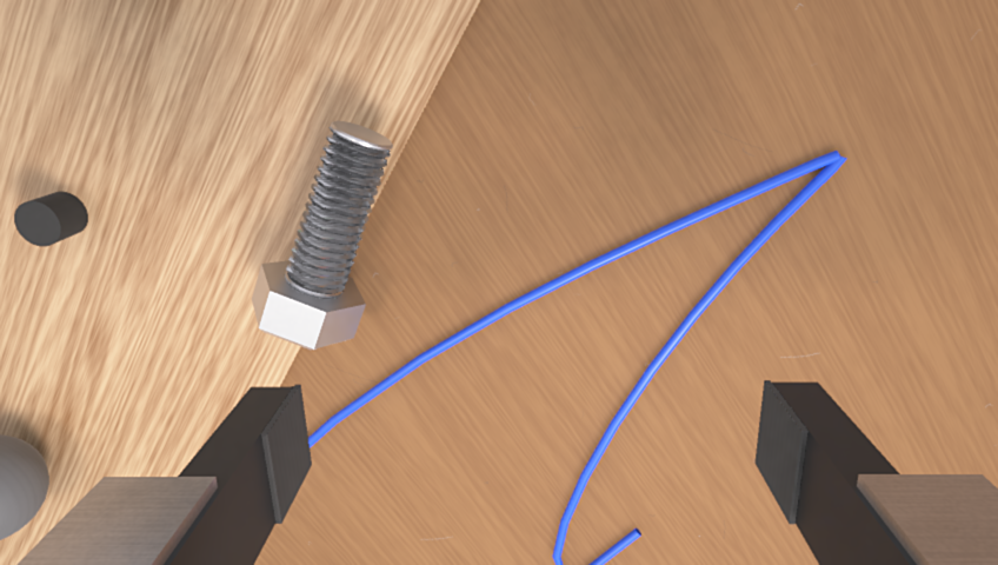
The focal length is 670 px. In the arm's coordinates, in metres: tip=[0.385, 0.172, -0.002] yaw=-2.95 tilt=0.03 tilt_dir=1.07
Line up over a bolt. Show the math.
Bolt: pixel (325, 246)
Going straight down, the gripper lands at: (532, 290)
Gap right in the picture ≈ -0.063 m
Gap up in the picture ≈ 0.025 m
Picture right, in the arm's axes = (cos(yaw), sin(yaw)) = (cos(-2.95), sin(-2.95)) = (-0.982, -0.190)
Picture up, in the arm's axes = (-sin(yaw), cos(yaw)) = (0.190, -0.982)
Move = gap right × picture right + gap up × picture up = -0.063 × (-0.982, -0.190) + 0.025 × (0.190, -0.982) = (0.067, -0.013) m
New position = tip + move = (0.385, 0.172) + (0.067, -0.013) = (0.452, 0.159) m
Distance to move = √(0.067² + (-0.013)²) = 0.068 m
Lined up before moving (within 0.02 m)? 0.068 ≥ 0.02, so no
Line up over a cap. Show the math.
Cap: pixel (51, 218)
Going straight down, the gripper lands at: (532, 290)
Gap right in the picture ≈ -0.156 m
Gap up in the picture ≈ 0.032 m
Picture right, in the arm's axes = (cos(yaw), sin(yaw)) = (cos(-2.95), sin(-2.95)) = (-0.982, -0.190)
Picture up, in the arm's axes = (-sin(yaw), cos(yaw)) = (0.190, -0.982)
Move = gap right × picture right + gap up × picture up = -0.156 × (-0.982, -0.190) + 0.032 × (0.190, -0.982) = (0.159, -0.002) m
New position = tip + move = (0.385, 0.172) + (0.159, -0.002) = (0.544, 0.170) m
Distance to move = √(0.159² + (-0.002)²) = 0.159 m
Lined up before moving (within 0.02 m)? 0.159 ≥ 0.02, so no
